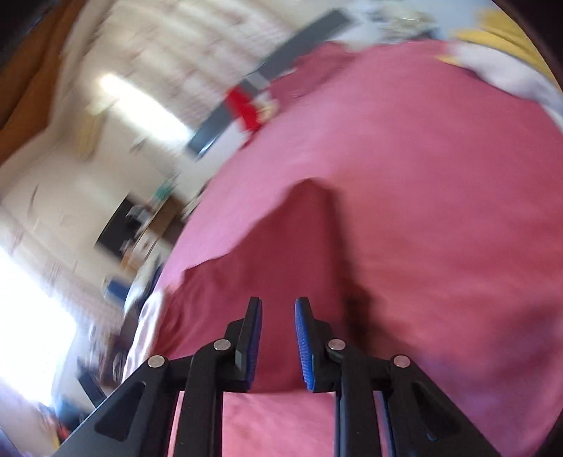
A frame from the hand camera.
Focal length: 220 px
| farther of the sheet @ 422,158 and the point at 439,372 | The sheet @ 422,158. |
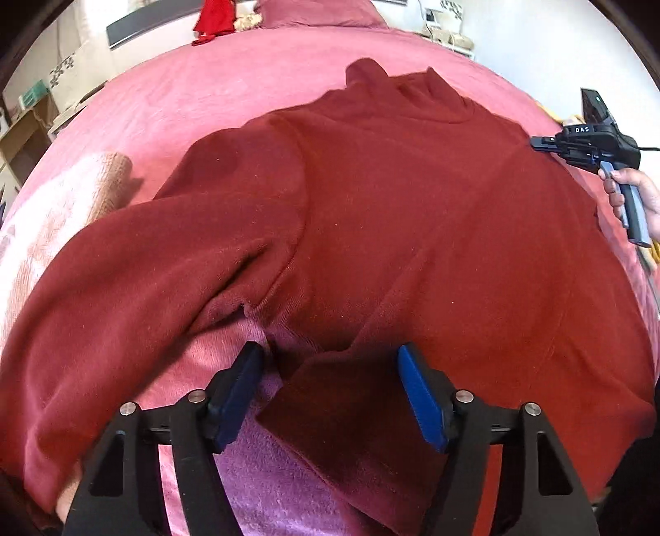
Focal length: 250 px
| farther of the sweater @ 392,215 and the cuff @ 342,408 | The sweater. |
